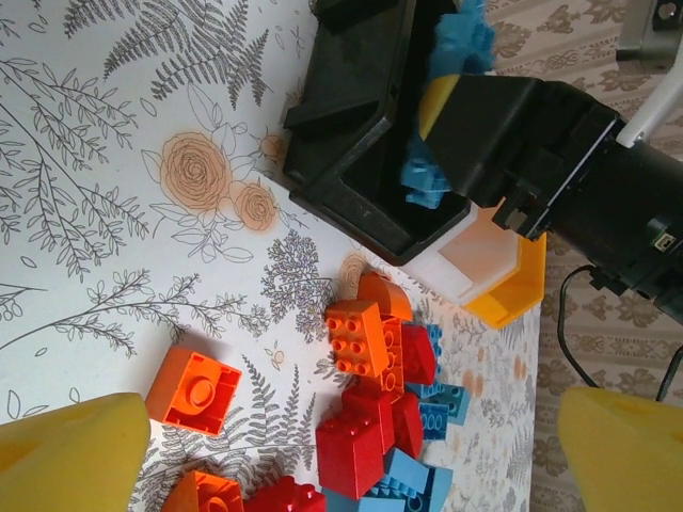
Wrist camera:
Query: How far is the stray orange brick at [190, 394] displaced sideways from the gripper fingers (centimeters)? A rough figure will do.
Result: Probably 7 cm to the left.
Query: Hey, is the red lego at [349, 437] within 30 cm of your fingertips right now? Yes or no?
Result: Yes.
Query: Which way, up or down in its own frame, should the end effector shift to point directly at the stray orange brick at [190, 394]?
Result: You'd move down.
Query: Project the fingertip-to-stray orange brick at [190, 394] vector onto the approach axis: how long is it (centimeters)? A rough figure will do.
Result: 7 cm along the approach axis.
